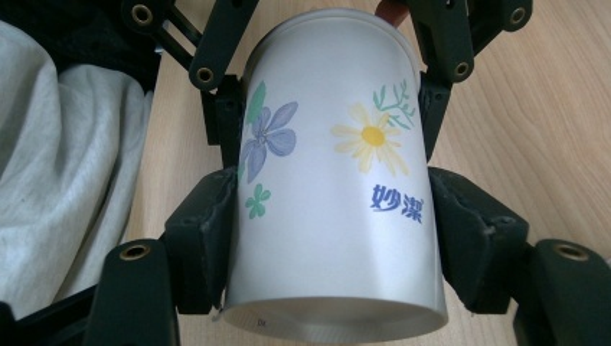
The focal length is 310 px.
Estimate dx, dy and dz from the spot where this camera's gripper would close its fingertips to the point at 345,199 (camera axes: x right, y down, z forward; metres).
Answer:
(0.000, -0.003, -0.045)

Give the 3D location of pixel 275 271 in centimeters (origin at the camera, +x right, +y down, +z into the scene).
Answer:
(-0.6, 2.0, 6.5)

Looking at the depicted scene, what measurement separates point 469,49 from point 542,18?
215 millimetres

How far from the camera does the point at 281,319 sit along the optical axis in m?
0.080

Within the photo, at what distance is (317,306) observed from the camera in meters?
0.067

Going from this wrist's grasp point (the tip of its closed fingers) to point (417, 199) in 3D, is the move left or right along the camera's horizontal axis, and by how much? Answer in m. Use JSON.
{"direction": "right", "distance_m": 0.018}

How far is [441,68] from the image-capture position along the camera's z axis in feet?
0.348

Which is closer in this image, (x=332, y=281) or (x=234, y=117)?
(x=332, y=281)

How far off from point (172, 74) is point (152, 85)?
0.049m

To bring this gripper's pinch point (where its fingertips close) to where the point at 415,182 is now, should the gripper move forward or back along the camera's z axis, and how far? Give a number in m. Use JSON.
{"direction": "back", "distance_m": 0.036}

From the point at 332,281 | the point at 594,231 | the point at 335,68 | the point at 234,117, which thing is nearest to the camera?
the point at 332,281

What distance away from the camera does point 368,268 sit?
6.2 centimetres

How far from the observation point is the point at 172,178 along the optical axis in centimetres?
19.6

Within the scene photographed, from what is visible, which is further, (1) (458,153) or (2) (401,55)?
(1) (458,153)

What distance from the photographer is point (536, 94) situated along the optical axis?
21.0cm

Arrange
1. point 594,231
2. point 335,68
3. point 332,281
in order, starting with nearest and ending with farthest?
point 332,281 < point 335,68 < point 594,231

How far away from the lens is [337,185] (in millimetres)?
68

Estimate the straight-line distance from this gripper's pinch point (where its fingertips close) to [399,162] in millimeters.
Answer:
41

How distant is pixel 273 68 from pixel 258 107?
0.041 ft

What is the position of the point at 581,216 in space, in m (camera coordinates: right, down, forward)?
(0.152, 0.024, 0.170)

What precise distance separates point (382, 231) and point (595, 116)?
22.2 cm

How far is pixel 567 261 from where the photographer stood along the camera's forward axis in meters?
0.058

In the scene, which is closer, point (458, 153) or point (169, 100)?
point (458, 153)

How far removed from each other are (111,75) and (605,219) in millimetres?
342

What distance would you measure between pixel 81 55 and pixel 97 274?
177mm

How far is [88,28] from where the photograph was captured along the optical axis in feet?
0.808

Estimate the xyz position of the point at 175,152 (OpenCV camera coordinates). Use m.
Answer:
(-0.084, -0.014, 0.204)
